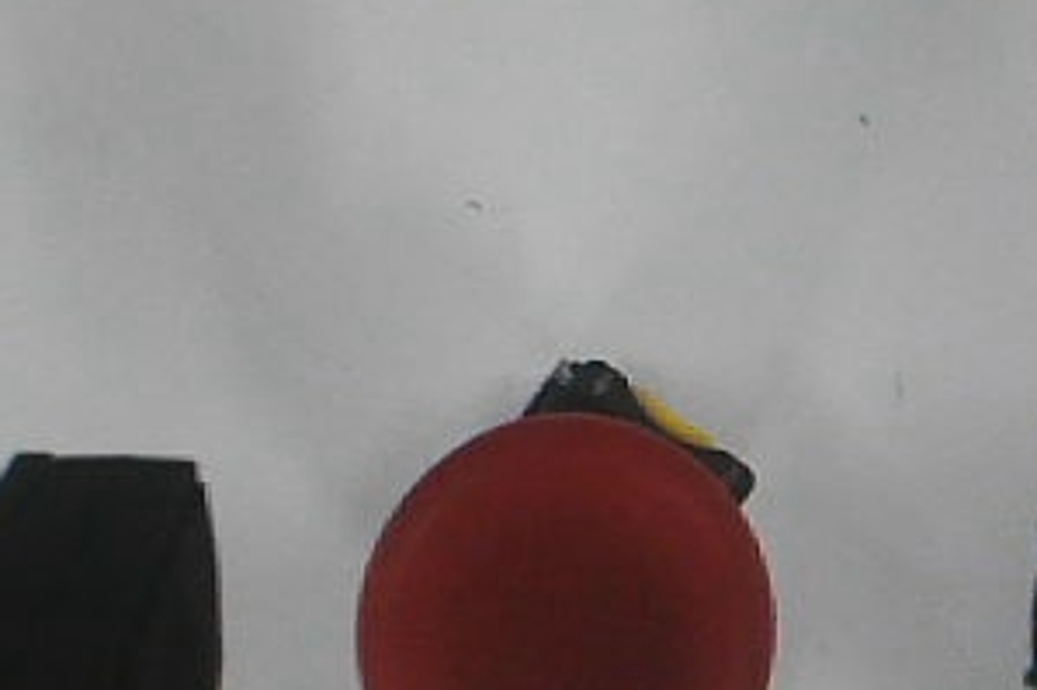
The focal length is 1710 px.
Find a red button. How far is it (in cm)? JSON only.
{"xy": [563, 594], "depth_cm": 16.1}
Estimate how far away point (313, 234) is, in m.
0.241
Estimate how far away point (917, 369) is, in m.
0.243
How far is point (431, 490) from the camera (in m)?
0.168
